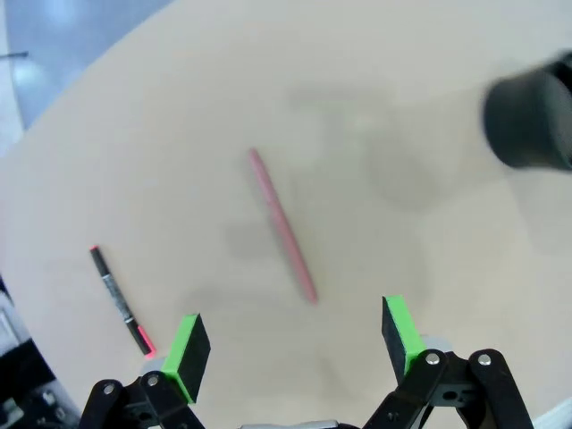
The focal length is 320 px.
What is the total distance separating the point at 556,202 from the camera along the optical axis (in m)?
0.232

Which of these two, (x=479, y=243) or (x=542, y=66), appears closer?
(x=542, y=66)

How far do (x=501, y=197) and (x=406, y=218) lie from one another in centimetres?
9.3

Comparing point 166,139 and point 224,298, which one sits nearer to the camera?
point 166,139

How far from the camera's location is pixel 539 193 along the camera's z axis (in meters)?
0.234

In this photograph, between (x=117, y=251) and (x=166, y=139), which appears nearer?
(x=166, y=139)

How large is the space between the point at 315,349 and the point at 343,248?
0.341ft

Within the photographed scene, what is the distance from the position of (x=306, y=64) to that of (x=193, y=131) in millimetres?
113

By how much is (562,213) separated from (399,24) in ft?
0.768

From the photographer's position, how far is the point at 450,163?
0.244m

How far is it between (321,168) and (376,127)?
5.7 centimetres

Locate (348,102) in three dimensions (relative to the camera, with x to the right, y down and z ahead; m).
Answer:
(0.050, -0.098, 0.249)

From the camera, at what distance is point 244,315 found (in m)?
0.296

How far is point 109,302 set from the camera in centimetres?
32.0

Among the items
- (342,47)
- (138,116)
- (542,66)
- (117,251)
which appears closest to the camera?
(542,66)

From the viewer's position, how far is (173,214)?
28.8 cm

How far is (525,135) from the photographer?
6.77 inches

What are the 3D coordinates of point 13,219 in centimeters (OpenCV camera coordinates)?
(-36.9, -0.5, 32.6)

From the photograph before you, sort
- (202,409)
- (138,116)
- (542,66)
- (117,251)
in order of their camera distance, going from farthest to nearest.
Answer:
(202,409) → (117,251) → (138,116) → (542,66)

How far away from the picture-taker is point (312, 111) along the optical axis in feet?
0.833

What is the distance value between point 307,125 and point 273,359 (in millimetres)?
222

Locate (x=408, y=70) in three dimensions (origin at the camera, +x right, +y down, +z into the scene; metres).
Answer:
(0.101, -0.127, 0.236)

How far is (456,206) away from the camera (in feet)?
0.820
